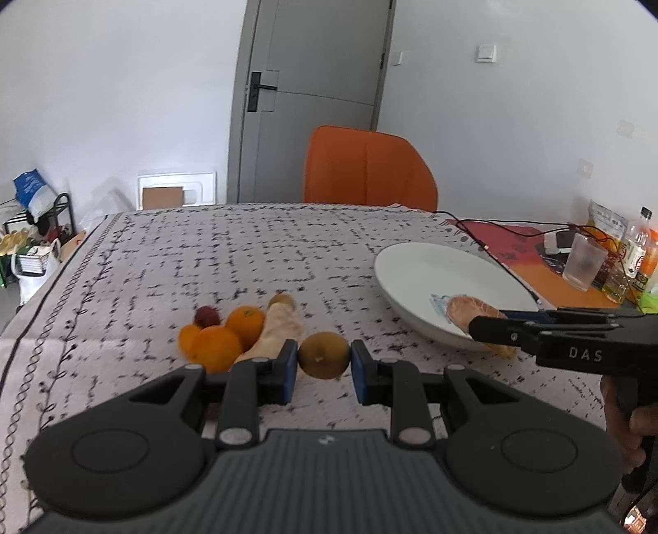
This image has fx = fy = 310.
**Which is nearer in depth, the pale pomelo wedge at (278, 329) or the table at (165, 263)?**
The pale pomelo wedge

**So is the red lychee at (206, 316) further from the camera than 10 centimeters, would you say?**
Yes

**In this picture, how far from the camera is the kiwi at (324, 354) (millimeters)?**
138 millimeters

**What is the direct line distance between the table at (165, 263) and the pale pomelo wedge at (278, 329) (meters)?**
0.199 meters

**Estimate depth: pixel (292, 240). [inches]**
17.1 inches

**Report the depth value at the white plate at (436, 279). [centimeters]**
37.7 centimeters

